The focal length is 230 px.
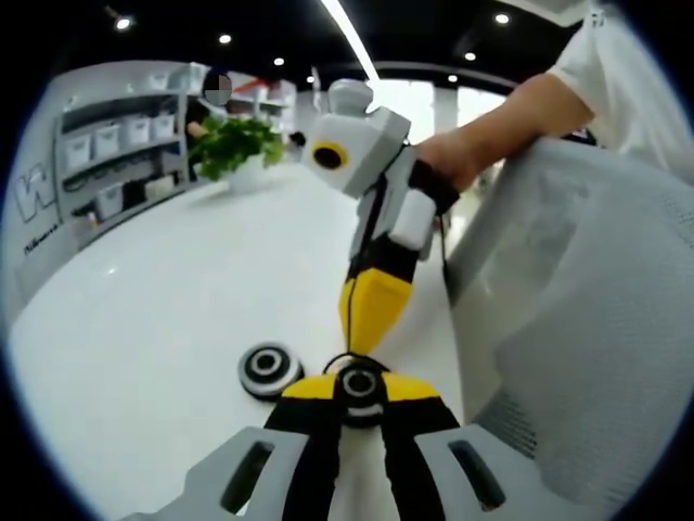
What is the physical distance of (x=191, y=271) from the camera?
26.9cm

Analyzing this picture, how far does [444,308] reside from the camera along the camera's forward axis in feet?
0.680

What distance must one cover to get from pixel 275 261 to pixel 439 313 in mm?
207

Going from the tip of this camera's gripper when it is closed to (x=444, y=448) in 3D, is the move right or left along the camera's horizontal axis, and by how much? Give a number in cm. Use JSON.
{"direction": "right", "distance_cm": 2.2}

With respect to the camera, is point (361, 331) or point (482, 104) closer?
point (361, 331)

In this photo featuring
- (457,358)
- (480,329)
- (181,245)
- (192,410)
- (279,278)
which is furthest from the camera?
(181,245)

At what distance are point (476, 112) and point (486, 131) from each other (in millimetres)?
5405

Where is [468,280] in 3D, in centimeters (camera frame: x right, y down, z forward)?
(12.8, 1.5, 23.5)

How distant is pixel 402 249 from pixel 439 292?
12.5cm

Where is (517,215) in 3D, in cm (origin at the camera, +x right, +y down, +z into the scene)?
(16.2, -5.2, 18.4)

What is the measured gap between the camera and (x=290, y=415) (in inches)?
2.67

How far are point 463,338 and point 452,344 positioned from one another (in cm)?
5.3

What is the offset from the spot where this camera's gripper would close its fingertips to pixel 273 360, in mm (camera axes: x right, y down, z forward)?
(-56, 3, 21)

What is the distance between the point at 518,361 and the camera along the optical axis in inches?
5.59

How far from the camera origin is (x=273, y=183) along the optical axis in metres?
0.819

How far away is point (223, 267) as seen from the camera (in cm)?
27.7

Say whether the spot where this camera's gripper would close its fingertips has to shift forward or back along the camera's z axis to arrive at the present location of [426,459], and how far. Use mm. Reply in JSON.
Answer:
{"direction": "back", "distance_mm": 71}

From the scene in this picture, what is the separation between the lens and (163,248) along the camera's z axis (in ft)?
1.143

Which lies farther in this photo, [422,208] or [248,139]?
[248,139]

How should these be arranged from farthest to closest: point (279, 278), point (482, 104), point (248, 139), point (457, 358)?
point (482, 104) > point (248, 139) > point (279, 278) > point (457, 358)

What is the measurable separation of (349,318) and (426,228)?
6.8cm

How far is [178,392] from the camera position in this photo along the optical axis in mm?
119

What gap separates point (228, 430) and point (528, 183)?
322mm

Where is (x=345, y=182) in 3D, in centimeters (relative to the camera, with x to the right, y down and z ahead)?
(-0.7, -6.7, 17.6)

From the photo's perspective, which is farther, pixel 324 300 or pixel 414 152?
pixel 324 300

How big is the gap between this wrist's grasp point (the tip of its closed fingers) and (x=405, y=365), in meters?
0.053

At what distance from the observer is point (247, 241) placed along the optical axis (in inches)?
13.72
